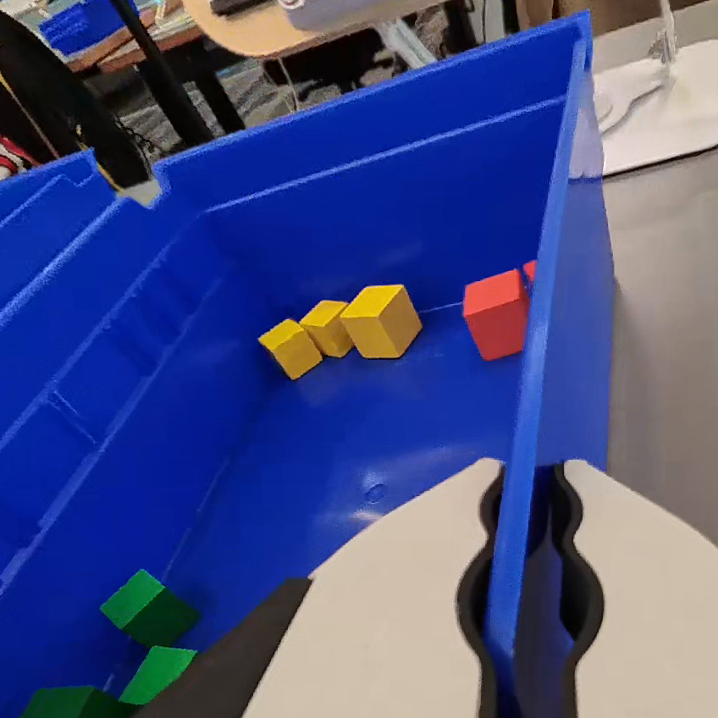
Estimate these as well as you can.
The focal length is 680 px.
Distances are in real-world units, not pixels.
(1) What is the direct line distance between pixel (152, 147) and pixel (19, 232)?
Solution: About 3371 mm
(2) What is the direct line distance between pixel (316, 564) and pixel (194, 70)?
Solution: About 2897 mm
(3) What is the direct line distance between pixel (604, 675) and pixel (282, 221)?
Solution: About 326 mm
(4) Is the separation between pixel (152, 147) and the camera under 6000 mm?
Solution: Yes
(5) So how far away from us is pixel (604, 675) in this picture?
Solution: About 69 mm
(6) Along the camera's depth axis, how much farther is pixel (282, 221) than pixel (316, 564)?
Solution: About 114 mm
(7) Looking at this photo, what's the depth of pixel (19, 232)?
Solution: About 424 mm
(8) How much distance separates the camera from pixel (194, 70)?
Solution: About 2927 mm
